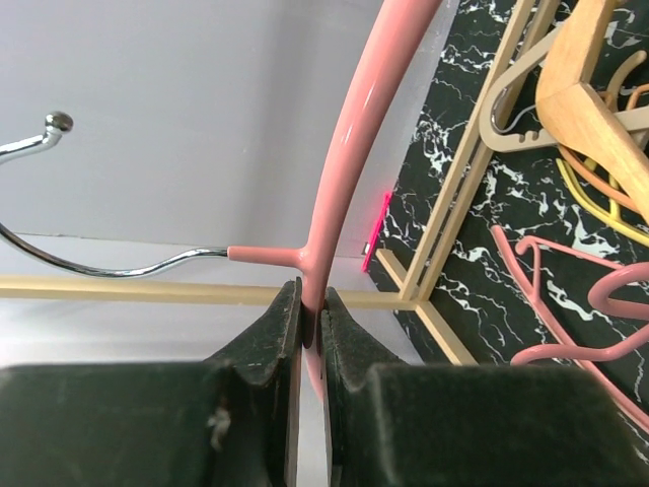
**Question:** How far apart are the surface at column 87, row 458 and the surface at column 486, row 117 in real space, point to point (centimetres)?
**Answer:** 45.1 cm

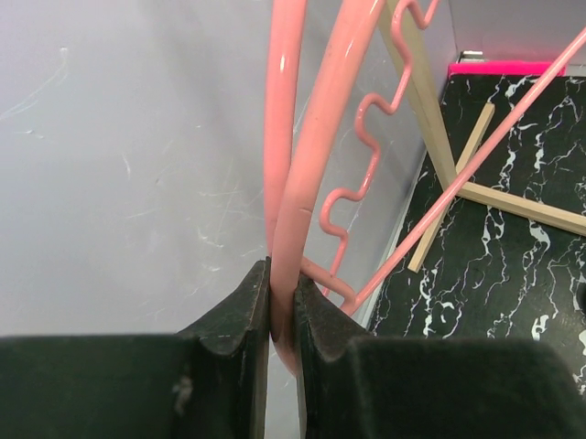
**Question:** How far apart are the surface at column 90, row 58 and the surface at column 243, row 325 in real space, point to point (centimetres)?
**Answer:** 15.9 cm

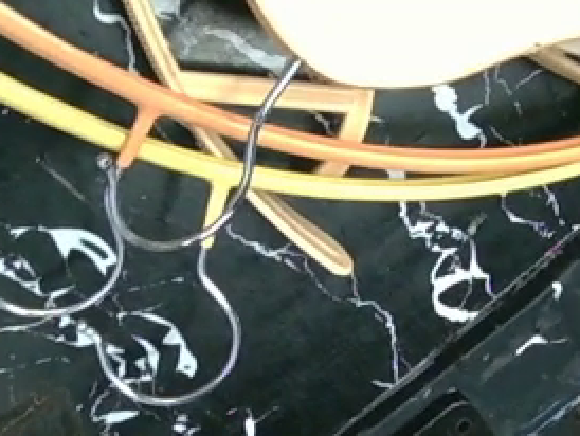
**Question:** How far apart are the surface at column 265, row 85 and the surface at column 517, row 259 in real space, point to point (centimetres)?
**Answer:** 13.9 cm

